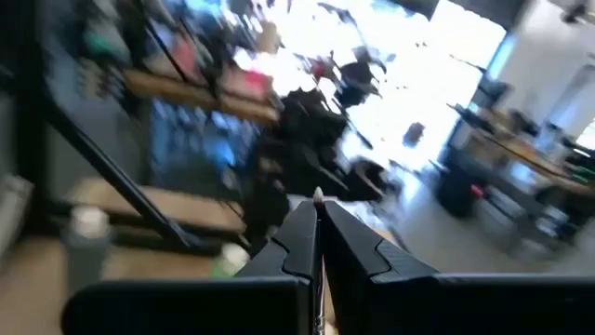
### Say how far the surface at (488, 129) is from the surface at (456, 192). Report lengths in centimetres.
83.9 centimetres

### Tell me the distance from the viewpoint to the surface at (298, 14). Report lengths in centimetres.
361.6 centimetres

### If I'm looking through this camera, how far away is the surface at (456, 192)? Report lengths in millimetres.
3095 millimetres

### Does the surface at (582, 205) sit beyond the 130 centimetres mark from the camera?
yep

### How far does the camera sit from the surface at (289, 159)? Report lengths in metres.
0.345 metres

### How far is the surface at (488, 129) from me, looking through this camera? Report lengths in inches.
129.8 inches

